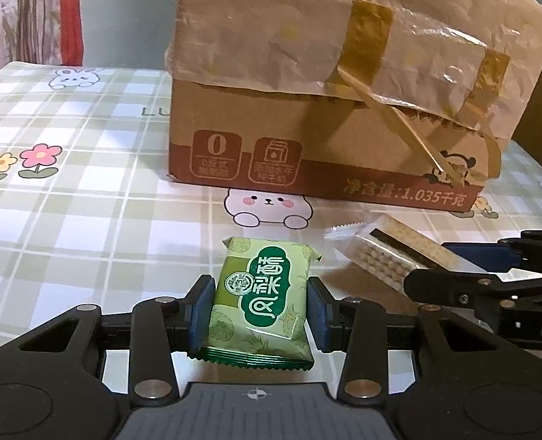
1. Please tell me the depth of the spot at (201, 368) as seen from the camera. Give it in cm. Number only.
16.9
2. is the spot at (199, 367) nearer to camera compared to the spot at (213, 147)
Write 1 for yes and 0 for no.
1
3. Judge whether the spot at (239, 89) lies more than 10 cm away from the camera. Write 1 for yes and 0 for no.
1
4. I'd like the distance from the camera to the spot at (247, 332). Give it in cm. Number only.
12.9
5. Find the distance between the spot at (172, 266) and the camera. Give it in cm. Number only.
21.8
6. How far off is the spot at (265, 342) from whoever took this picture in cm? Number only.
12.6
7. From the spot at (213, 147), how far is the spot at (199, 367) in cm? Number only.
15.2
